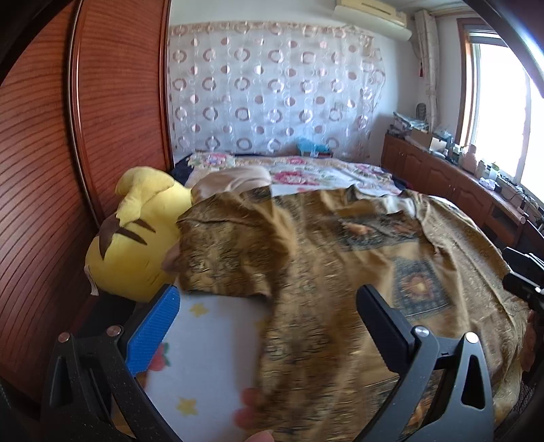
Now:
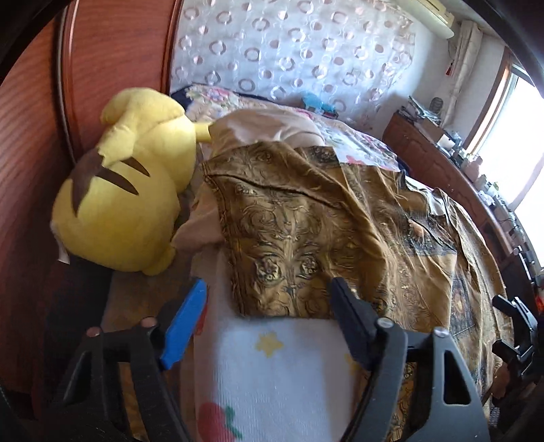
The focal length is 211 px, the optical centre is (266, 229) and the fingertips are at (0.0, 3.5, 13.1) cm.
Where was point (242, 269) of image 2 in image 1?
[183, 264]
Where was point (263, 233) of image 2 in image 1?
[195, 244]
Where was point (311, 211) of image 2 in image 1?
[234, 231]
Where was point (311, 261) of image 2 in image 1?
[234, 261]
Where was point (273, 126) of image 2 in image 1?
[226, 182]
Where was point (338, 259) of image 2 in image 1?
[255, 258]
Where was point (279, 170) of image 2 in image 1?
[224, 211]
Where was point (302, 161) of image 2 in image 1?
[237, 201]
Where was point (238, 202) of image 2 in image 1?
[188, 232]
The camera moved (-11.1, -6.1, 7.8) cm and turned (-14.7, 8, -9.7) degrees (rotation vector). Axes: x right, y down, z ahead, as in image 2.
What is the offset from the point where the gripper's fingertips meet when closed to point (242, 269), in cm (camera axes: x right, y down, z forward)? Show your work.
Same point in image 1: (183, 264)
Lens distortion: too large to triangulate
Depth by eye ~ 13.6 cm
Right of the camera = (x - centre x) * depth / focal length = (242 - 266) * 13.6 / 211 = -1.5 cm
Down from the camera = (y - centre y) * depth / focal length = (269 - 229) * 13.6 / 211 = 2.6 cm
From the fingertips = (right, down, depth) - fingertips = (-1.5, 2.6, 13.6) - (0.0, 3.5, 13.1) = (-1.5, -0.9, 0.5) cm
Between the fingers? maybe
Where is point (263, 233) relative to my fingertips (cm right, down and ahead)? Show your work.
Same point in image 1: (195, 244)
Lens distortion: small
Corrected for the turn = (195, 244) rotated by (14.7, -8, 9.7) degrees = (161, 173)
Disparity in x = 161 - 263 = -102 px
Pixels from centre = 161 - 266 = -105 px
Depth = (focal length * move right - pixels from centre * move ahead) / disparity = (211 * (-11.1) - (-105) * 7.8) / (-102) = (-2342.1 - (-819)) / (-102) = -1523.1 / (-102) = 14.9 cm
Right of the camera = (x - centre x) * depth / focal length = (263 - 266) * 14.9 / 211 = -0.2 cm
Down from the camera = (y - centre y) * depth / focal length = (233 - 229) * 14.9 / 211 = 0.3 cm
From the fingertips = (right, down, depth) - fingertips = (-0.2, 0.3, 14.9) - (0.0, 3.5, 13.1) = (-0.2, -3.2, 1.8) cm
Between the fingers? no
